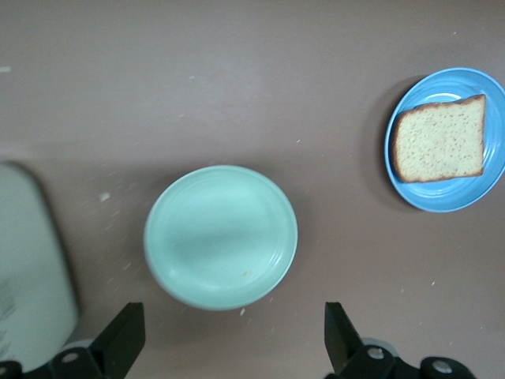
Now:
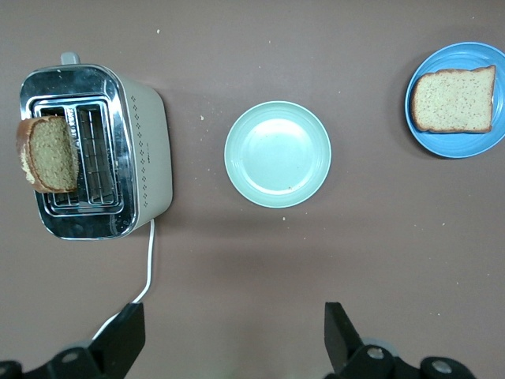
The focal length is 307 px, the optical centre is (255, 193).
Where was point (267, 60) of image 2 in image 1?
[192, 104]
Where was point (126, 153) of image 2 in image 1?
out of view
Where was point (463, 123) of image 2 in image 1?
[453, 169]
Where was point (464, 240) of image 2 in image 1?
[455, 297]
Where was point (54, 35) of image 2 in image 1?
out of view
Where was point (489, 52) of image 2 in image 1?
[477, 78]
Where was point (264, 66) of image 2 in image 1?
[189, 114]
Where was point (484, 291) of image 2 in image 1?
[477, 346]
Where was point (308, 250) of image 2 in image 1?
[279, 343]
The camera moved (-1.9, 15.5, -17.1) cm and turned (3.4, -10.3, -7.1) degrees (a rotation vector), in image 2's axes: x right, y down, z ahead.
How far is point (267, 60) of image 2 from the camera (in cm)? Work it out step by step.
Match in image 1: (192, 104)
Lens distortion: small
Without the rotation = (192, 104) rotated by (-3.4, 10.3, 7.1) degrees = (258, 121)
Parallax in y = 121 - 60 = 61 px
Pixels from centre = 121 - 193 = -72 px
Depth = (focal length · move down - pixels from centre · move ahead) / parallax = (307 · 15.5 - (-72) · (-17.1)) / 61 = (4758.5 - 1231.2) / 61 = 3527.3 / 61 = 57.8 cm
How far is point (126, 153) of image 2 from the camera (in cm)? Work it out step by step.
Match in image 1: out of view, so can't triangulate
Depth by eye ≈ 42.9 cm
